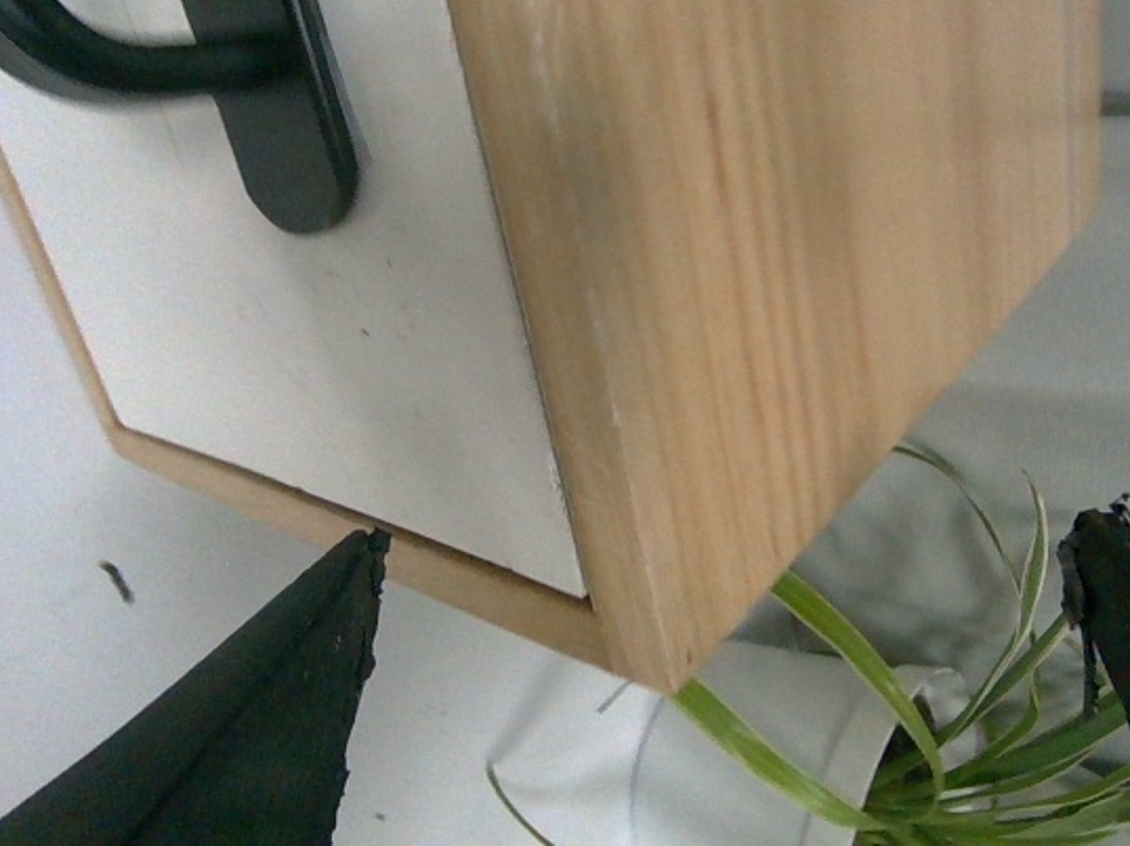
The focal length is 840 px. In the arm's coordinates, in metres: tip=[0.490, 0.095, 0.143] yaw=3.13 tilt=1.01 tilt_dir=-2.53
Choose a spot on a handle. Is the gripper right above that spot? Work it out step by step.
Handle: pixel (259, 49)
Where the gripper would land: (603, 524)
Offset right in the picture ≈ -0.030 m
Offset up in the picture ≈ 0.059 m
Picture right, in the arm's axes = (cos(yaw), sin(yaw)) = (cos(3.13), sin(3.13)) = (-1.000, 0.012)
Picture up, in the arm's axes = (-sin(yaw), cos(yaw)) = (-0.012, -1.000)
Move = offset right · picture right + offset up · picture up = -0.030 · (-1.000, 0.012) + 0.059 · (-0.012, -1.000) = (0.029, -0.059) m
Goal = tip + move = (0.490, 0.095) + (0.029, -0.059) = (0.519, 0.036) m
Length of the move = √(0.029² + (-0.059)²) = 0.066 m
Lined up (within 0.02 m)? 0.066 ≥ 0.02, so no
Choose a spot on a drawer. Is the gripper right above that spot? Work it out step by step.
Drawer: pixel (727, 120)
Where the gripper would land: (603, 524)
Offset right in the picture ≈ 0.009 m
Offset up in the picture ≈ 0.053 m
Picture right, in the arm's axes = (cos(yaw), sin(yaw)) = (cos(3.13), sin(3.13)) = (-1.000, 0.012)
Picture up, in the arm's axes = (-sin(yaw), cos(yaw)) = (-0.012, -1.000)
Move = offset right · picture right + offset up · picture up = 0.009 · (-1.000, 0.012) + 0.053 · (-0.012, -1.000) = (-0.010, -0.053) m
Goal = tip + move = (0.490, 0.095) + (-0.010, -0.053) = (0.480, 0.042) m
Length of the move = √((-0.010)² + (-0.053)²) = 0.054 m
Lined up (within 0.02 m)? 0.054 ≥ 0.02, so no
